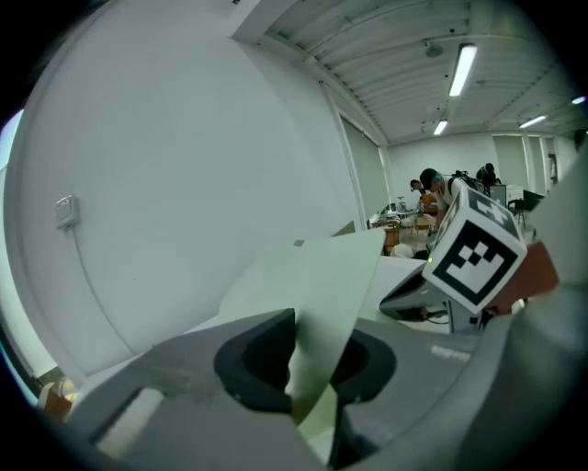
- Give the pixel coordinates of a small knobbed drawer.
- No small knobbed drawer in view, so I can't say.
- what is distance of point (416, 161) to the camera
[millimetres] Answer in a sentence.
- I'd estimate 2865 millimetres.
